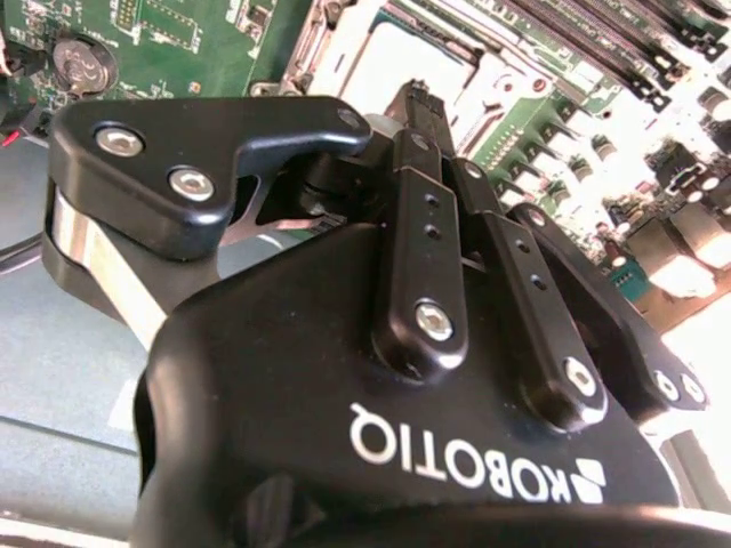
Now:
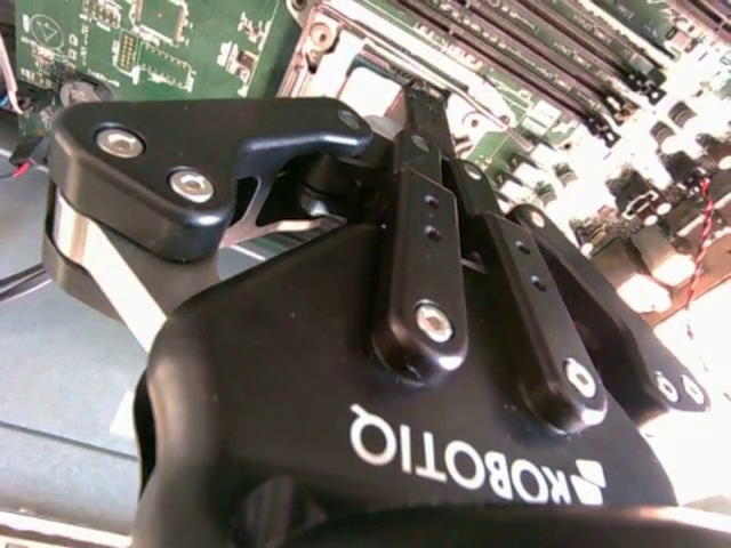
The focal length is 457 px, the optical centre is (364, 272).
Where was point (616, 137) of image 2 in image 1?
[665, 101]
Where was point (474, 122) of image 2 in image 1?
[507, 87]
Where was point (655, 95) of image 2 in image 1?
[712, 51]
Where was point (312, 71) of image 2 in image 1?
[331, 27]
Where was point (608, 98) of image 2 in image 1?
[657, 58]
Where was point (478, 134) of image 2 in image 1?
[510, 100]
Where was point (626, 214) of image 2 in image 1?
[669, 189]
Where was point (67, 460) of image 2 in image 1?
[60, 456]
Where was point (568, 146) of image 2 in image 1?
[607, 115]
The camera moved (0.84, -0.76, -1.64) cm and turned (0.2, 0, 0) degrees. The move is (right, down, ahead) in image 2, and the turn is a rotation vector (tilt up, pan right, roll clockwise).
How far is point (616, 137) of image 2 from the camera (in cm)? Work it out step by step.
Same point in image 1: (665, 101)
Lens distortion: small
Corrected for the turn = (665, 101) rotated by (-0.2, 0, 0) degrees = (665, 103)
Shift in x = 665 − 616 = 49 px
Pixels from centre = 665 − 364 = 301 px
Depth = (focal length × move right − pixels from centre × move ahead) ÷ shift = (457 × 0.84 − 301 × (-1.64)) ÷ 49 = (383.88 − (-493.64)) ÷ 49 = 877.52 ÷ 49 = 17.9 cm
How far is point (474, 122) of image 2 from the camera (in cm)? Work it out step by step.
Same point in image 1: (507, 87)
Lens distortion: small
Corrected for the turn = (507, 87) rotated by (-0.2, 0, 0) degrees = (507, 89)
Shift in x = 507 − 474 = 33 px
Pixels from centre = 507 − 364 = 143 px
Depth = (focal length × move right − pixels from centre × move ahead) ÷ shift = (457 × 0.84 − 143 × (-1.64)) ÷ 33 = (383.88 − (-234.52)) ÷ 33 = 618.4 ÷ 33 = 18.7 cm
